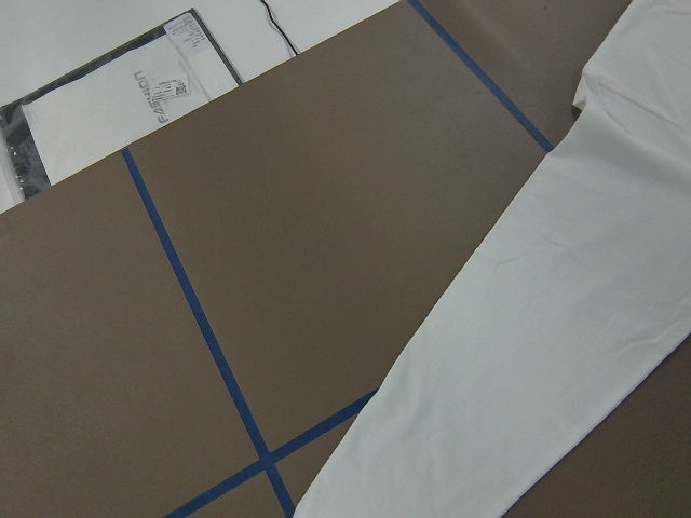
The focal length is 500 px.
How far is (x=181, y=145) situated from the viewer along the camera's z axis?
1.938 feet

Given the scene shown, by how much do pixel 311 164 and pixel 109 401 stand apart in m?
0.32

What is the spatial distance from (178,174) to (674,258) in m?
0.52

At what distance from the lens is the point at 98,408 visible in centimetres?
48.5

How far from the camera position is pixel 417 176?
53.7 cm

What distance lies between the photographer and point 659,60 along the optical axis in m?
0.55

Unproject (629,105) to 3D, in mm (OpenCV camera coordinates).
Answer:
(303, -168, 535)

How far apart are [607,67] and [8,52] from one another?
912 mm

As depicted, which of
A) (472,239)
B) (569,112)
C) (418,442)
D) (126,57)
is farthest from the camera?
(126,57)

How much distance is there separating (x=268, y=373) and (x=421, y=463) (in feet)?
0.53

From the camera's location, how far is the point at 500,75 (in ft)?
1.88

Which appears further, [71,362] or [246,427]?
[71,362]

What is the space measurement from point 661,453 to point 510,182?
0.28 meters

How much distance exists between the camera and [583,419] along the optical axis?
1.410 feet

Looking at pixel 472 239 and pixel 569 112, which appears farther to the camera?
pixel 569 112

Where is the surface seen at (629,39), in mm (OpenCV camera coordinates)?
(322, -253, 567)

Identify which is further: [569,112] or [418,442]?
[569,112]

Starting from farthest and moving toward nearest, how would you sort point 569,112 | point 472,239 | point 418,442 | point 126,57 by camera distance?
1. point 126,57
2. point 569,112
3. point 472,239
4. point 418,442

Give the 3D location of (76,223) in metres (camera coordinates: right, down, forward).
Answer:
(-0.305, -0.043, 0.568)

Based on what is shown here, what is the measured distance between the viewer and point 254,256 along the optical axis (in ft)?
1.72

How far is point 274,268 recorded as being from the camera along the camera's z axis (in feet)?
1.70

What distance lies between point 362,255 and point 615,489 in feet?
0.98

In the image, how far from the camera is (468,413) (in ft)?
1.46
